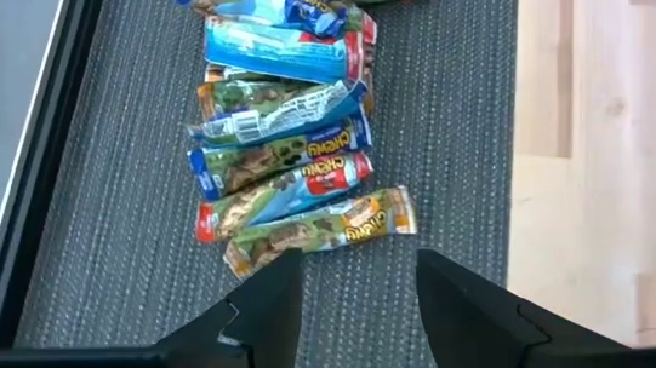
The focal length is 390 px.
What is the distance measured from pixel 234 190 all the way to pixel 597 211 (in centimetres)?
26.9

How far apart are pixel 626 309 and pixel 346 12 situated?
0.967 feet

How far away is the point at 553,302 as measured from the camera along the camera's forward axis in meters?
0.274

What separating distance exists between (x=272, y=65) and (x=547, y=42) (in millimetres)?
221

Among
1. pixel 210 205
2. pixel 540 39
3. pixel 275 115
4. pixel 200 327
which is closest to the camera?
pixel 200 327

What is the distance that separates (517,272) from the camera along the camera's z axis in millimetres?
280

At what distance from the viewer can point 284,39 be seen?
11.21 inches

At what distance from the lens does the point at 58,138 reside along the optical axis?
32.2 centimetres

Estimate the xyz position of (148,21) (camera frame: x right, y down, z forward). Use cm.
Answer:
(-15.7, -14.3, 34.5)

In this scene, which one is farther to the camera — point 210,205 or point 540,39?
point 540,39

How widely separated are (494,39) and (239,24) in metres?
0.202

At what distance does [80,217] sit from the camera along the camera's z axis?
1.011ft

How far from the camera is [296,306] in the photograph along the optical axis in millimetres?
94

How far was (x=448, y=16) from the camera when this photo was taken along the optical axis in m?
0.328

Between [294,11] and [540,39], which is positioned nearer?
[294,11]

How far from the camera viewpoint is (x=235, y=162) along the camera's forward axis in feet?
0.934

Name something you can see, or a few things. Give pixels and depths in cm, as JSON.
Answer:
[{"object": "Granola Bars", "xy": [319, 229], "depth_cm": 26.8}]

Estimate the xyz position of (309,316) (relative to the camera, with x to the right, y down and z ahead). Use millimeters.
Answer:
(-13, 96, 281)
